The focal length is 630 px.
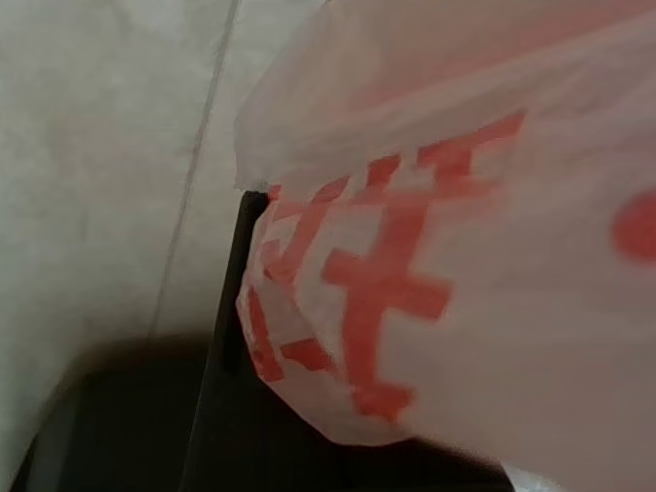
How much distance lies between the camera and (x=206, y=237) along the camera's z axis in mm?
453

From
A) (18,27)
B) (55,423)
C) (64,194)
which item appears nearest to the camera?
(18,27)

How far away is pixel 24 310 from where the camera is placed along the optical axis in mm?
488

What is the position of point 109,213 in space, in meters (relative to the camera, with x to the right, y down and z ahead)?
(-0.153, -0.022, 0.429)

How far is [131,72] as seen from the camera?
36.0cm

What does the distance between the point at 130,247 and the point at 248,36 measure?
185 mm

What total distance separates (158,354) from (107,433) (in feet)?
0.34

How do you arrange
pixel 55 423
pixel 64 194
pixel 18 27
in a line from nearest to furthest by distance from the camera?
pixel 18 27
pixel 64 194
pixel 55 423

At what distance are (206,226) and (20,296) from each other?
0.17 meters

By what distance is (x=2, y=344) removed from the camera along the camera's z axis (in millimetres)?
517

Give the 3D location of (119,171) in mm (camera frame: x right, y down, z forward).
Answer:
(-138, -50, 406)

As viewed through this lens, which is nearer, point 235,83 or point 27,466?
point 235,83

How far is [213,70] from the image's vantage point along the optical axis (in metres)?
0.37

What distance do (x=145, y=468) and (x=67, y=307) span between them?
0.520 feet

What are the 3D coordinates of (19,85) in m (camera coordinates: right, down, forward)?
(-0.185, -0.096, 0.357)

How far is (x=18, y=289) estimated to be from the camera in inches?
18.59

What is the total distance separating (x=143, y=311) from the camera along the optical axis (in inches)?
19.66

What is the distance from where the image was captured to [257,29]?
0.35 meters

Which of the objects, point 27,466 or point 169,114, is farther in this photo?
point 27,466

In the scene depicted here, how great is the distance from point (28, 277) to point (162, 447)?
170 mm

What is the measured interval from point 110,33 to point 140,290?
21.2 cm

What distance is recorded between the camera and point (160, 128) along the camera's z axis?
38.9cm
